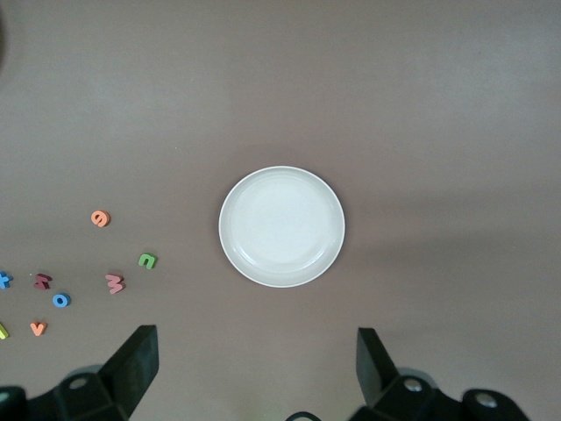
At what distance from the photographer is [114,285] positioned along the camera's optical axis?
57.7cm

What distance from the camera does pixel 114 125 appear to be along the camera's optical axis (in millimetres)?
528

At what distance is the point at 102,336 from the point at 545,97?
0.833 metres

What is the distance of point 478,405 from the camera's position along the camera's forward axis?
9.3cm

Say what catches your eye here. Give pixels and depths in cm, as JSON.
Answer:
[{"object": "beige plate", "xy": [281, 227], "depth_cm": 55.7}]

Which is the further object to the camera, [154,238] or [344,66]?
[154,238]

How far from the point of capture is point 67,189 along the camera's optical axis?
0.550 meters

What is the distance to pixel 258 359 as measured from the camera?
61.3 cm

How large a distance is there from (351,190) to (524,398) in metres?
0.513

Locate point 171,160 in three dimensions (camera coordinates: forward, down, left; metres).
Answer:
(0.539, -0.082, 0.177)

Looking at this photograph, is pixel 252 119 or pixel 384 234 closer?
pixel 252 119

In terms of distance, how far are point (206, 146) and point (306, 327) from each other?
353 mm

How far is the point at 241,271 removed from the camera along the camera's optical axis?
556mm

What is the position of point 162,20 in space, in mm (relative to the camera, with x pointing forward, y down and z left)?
(496, -282, 177)

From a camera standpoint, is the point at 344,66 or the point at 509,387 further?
the point at 509,387

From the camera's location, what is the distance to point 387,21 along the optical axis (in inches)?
19.43

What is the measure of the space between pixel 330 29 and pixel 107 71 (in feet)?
1.118

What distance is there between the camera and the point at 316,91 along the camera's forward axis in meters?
0.515
